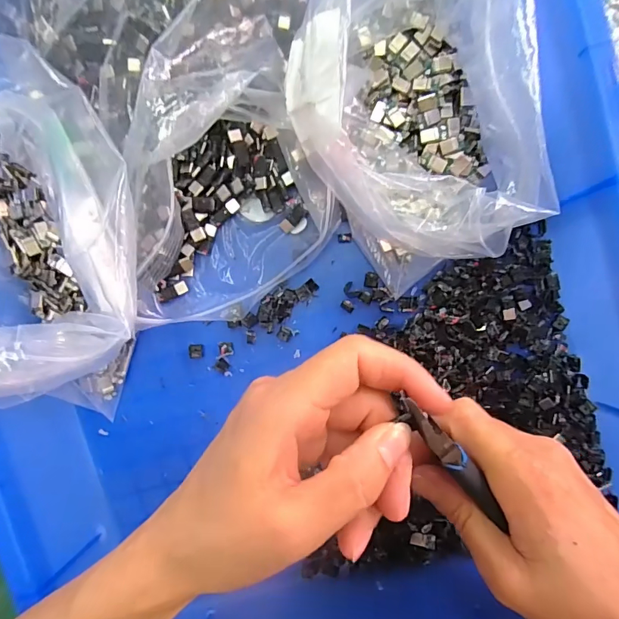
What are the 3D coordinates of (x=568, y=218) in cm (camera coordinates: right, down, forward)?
(14.9, -5.1, 24.7)

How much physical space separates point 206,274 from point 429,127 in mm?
166

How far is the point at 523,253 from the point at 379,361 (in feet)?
0.555

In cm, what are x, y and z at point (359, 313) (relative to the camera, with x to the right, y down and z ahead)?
(3.3, 0.4, 28.0)

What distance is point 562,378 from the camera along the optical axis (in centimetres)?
26.9

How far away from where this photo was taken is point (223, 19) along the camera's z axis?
0.265 meters

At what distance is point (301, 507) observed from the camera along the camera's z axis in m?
0.138

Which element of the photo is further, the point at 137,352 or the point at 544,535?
the point at 137,352

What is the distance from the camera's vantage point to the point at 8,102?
0.214 metres

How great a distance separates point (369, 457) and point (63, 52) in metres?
0.285

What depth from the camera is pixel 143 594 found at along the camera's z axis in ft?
0.514

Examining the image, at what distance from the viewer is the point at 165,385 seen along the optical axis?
291 mm

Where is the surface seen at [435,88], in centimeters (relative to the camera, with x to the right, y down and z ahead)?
(7.5, -12.9, 26.4)

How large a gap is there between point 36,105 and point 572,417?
345 mm

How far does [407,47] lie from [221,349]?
217mm

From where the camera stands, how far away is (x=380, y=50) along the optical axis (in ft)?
0.886

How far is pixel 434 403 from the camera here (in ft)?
0.519

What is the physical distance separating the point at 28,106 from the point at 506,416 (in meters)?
0.309

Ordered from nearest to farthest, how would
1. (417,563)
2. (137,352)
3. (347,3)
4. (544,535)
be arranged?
(544,535), (347,3), (417,563), (137,352)

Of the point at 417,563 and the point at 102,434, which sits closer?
the point at 417,563

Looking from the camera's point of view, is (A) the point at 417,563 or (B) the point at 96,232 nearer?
(B) the point at 96,232

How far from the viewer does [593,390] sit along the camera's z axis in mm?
261

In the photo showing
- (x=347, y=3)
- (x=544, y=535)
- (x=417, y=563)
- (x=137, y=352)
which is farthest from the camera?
(x=137, y=352)
